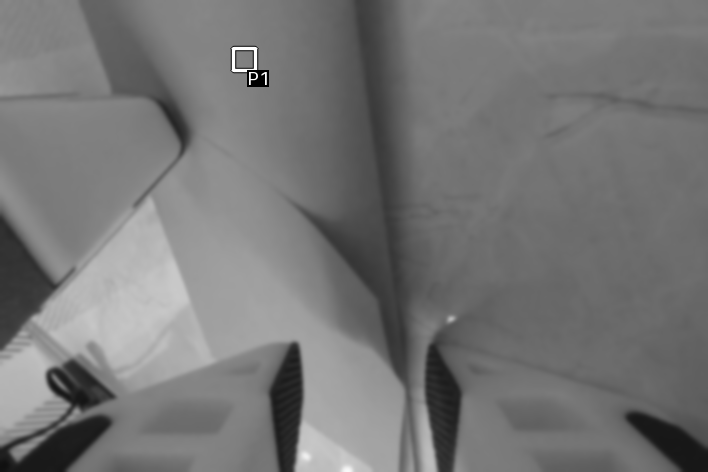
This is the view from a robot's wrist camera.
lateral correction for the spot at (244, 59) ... left
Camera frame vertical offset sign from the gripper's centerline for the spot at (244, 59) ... up
